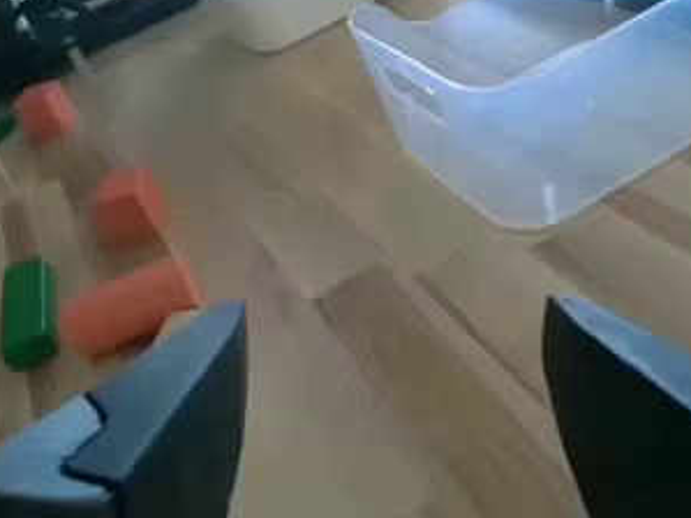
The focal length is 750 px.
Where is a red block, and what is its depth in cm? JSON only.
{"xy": [116, 315], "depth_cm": 35.7}
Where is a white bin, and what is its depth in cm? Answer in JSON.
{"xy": [546, 91], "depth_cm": 30.0}
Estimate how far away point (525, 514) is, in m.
0.241
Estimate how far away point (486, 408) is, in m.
0.277
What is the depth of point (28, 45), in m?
0.696
